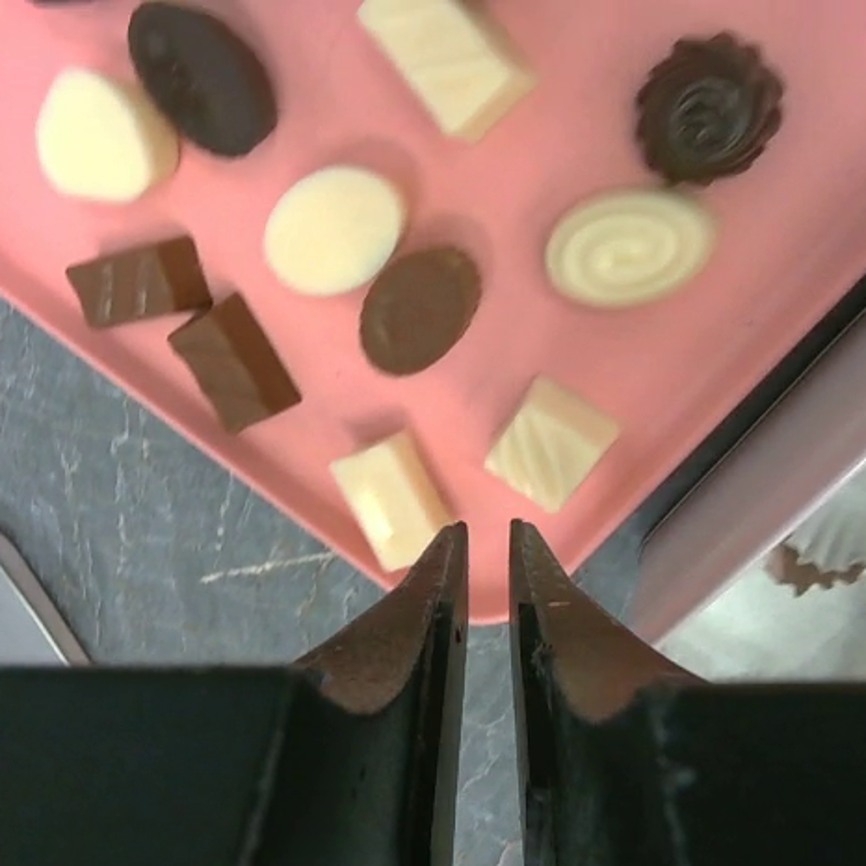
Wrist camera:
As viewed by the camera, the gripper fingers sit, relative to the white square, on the left.
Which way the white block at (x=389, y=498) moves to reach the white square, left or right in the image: right.
